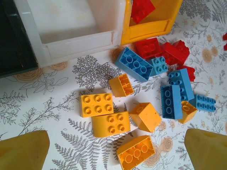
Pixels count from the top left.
(1) Is the gap between the fingertips and the black bin at [14, 46] smaller than 23 cm?
A) No
B) Yes
Solution: B)
